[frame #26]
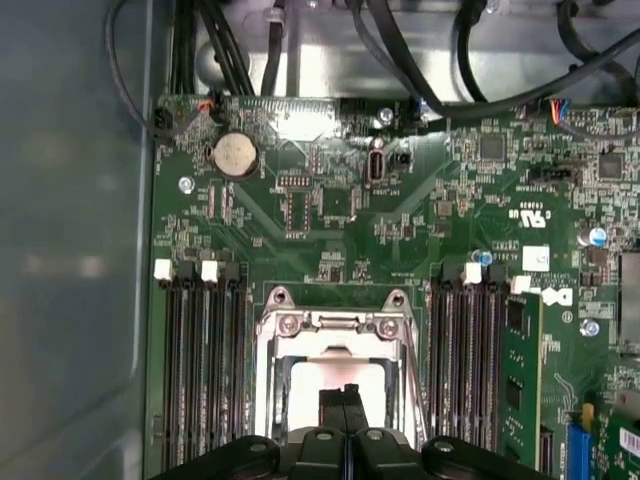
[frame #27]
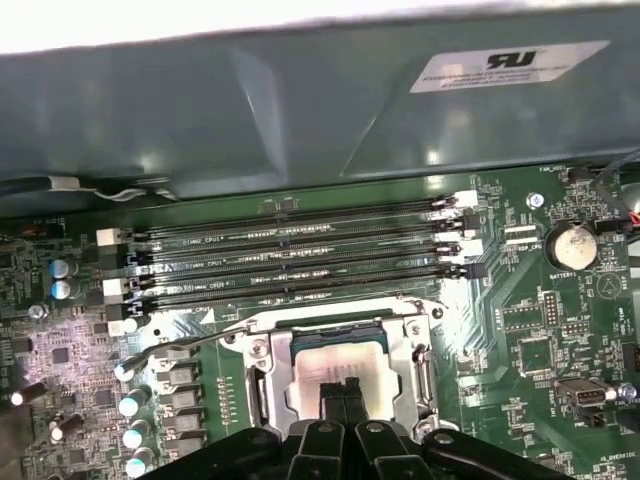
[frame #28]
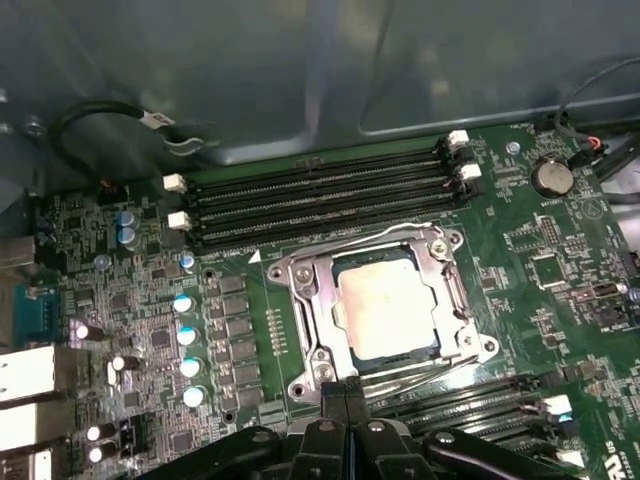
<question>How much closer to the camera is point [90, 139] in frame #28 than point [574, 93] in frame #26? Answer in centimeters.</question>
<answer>3.4 cm</answer>
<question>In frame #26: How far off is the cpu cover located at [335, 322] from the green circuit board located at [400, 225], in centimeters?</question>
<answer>About 5.5 cm</answer>
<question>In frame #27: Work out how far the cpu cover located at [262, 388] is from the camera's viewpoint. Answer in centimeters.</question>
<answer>About 17.4 cm</answer>
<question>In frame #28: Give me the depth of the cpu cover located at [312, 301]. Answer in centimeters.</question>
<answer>About 18.8 cm</answer>
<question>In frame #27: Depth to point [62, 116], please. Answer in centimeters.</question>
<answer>About 8.1 cm</answer>
